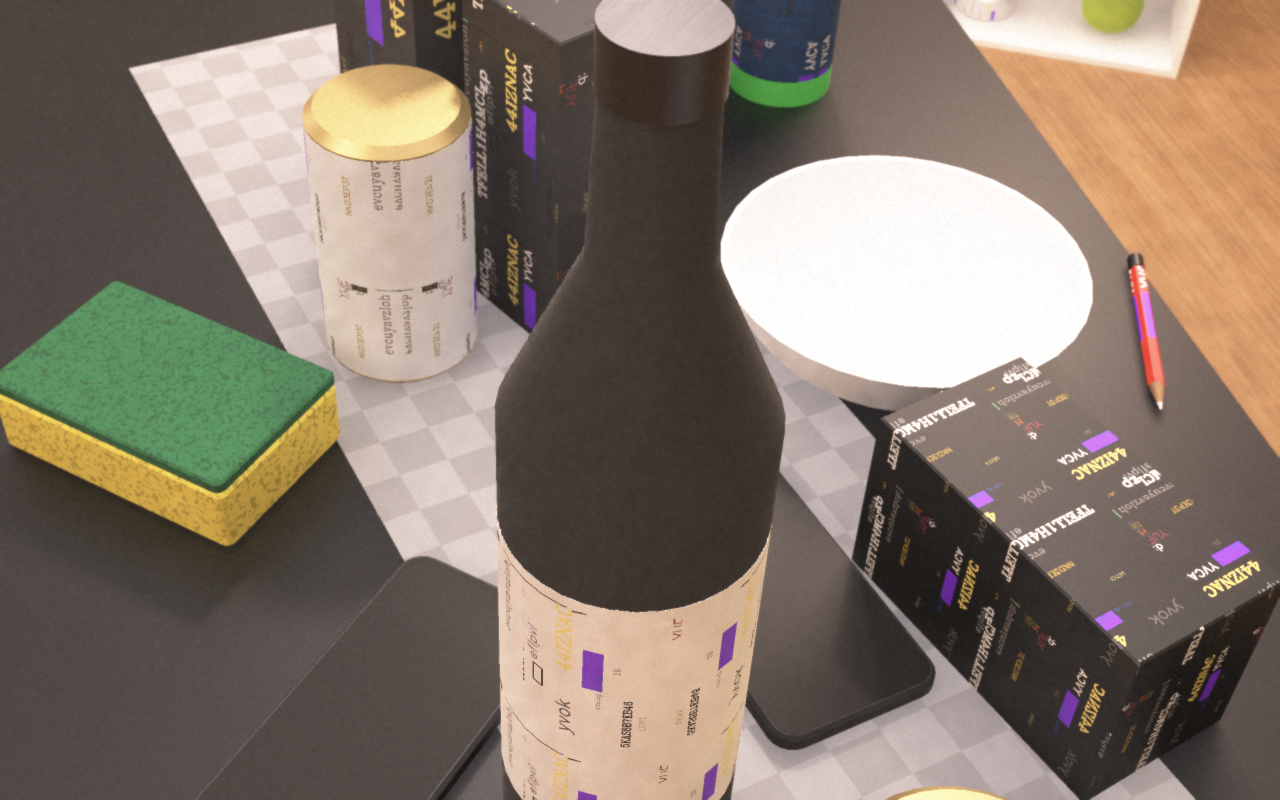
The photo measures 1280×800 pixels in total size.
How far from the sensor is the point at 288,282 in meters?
0.750

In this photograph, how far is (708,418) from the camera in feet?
1.296

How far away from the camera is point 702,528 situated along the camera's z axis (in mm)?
407

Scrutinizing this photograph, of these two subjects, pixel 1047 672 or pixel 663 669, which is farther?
pixel 1047 672

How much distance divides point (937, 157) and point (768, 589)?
0.322 m

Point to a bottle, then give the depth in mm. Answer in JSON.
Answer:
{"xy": [637, 451], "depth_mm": 393}

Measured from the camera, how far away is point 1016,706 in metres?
0.577

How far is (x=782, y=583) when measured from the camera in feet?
2.032

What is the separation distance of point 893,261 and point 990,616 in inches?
9.42

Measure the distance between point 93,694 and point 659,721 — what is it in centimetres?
23.3

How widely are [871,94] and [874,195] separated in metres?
0.145

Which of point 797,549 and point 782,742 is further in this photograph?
point 797,549

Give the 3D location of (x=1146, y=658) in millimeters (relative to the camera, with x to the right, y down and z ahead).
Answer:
(159, 81, 512)

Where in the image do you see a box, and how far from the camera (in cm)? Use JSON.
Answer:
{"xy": [1059, 573], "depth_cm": 53.7}

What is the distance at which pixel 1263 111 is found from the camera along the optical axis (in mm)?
2140

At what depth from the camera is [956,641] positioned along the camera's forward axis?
596mm

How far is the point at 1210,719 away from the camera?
23.01 inches

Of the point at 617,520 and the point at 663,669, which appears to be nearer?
the point at 617,520

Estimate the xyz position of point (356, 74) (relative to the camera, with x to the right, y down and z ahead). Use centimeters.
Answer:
(-11.4, -13.1, 65.6)
